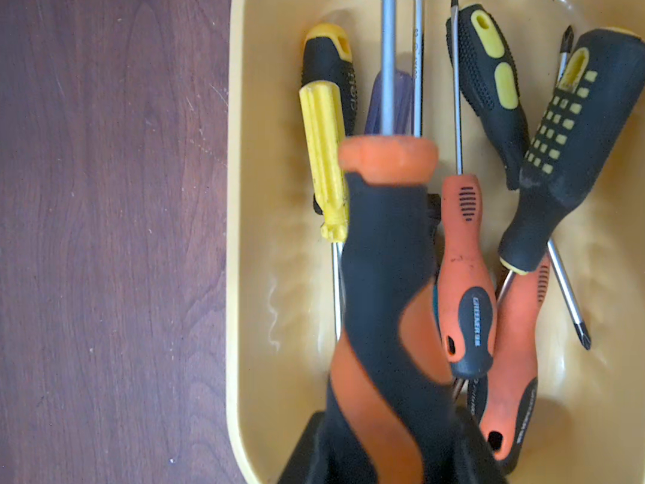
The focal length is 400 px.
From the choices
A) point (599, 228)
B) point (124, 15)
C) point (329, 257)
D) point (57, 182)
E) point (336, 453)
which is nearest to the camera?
point (336, 453)

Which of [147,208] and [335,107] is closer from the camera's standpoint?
[335,107]

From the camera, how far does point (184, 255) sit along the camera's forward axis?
258 millimetres

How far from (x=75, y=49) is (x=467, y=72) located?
0.765 ft

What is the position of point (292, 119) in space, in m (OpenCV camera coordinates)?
(-0.013, -0.055, 0.195)

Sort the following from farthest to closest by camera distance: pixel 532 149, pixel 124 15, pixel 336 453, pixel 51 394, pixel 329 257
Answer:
pixel 51 394 > pixel 124 15 > pixel 329 257 > pixel 532 149 > pixel 336 453

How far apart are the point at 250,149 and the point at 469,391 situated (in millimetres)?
147

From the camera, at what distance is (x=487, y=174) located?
191mm

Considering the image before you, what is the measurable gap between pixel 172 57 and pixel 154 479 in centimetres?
24.1

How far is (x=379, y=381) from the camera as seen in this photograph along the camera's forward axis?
0.243 feet

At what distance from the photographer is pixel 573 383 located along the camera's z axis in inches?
7.34

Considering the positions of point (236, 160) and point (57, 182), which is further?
point (57, 182)

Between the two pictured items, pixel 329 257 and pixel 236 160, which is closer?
pixel 236 160

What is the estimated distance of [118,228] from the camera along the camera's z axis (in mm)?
270

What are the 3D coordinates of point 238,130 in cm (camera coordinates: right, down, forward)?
(-3.1, -4.1, 16.2)

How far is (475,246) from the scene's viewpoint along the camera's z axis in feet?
0.55

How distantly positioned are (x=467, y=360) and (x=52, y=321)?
261 mm

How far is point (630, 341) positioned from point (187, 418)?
0.24 m

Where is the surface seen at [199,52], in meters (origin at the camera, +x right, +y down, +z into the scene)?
(-0.068, -0.101, 0.237)

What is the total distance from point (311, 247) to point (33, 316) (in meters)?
0.20

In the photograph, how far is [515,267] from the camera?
6.36 inches

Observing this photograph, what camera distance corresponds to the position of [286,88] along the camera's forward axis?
0.616 feet

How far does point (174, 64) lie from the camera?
24.3cm
